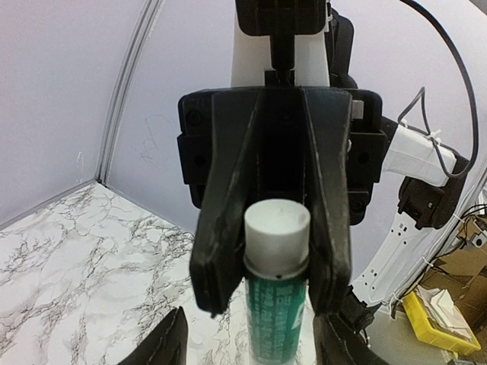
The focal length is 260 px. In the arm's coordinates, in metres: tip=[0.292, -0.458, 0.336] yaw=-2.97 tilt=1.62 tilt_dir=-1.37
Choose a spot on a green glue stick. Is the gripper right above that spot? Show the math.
Green glue stick: at (276, 258)
Spot straight below the gripper: (250, 321)
Gap right in the image ≈ -0.011 m (measured parallel to the ground, though from here the point appears right of the landing spot)
Gap up in the image ≈ -0.017 m (measured parallel to the ground, though from here the point appears above the landing spot)
Image right, in the arm's axes = (cos(yaw), sin(yaw)) = (cos(-2.97), sin(-2.97)) = (-0.985, -0.171)
Image up, in the arm's axes = (-sin(yaw), cos(yaw)) = (0.171, -0.985)
Move = gap right * image right + gap up * image up = -0.011 * (-0.985, -0.171) + (-0.017) * (0.171, -0.985) = (0.008, 0.019) m
Goal = tip + move = (0.292, -0.458) + (0.008, 0.019) = (0.300, -0.439) m
Distance to move = sqrt(0.008^2 + 0.019^2) = 0.021 m
Lined up (within 0.02 m)? 0.021 >= 0.02, so no
